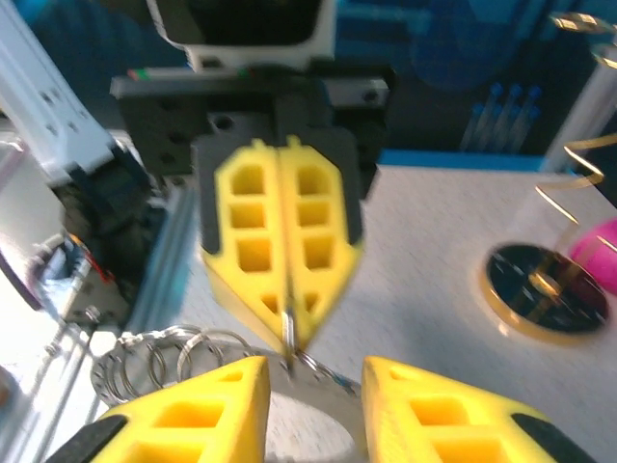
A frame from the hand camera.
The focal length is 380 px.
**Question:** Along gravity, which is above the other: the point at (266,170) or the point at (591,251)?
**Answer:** the point at (266,170)

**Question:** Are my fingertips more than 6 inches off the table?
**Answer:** yes

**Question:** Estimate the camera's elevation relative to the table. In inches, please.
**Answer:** 14.7 inches

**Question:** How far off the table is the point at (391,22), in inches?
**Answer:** 8.7 inches

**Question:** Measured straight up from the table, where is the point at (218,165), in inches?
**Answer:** 12.1 inches

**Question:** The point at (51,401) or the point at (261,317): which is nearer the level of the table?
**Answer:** the point at (51,401)

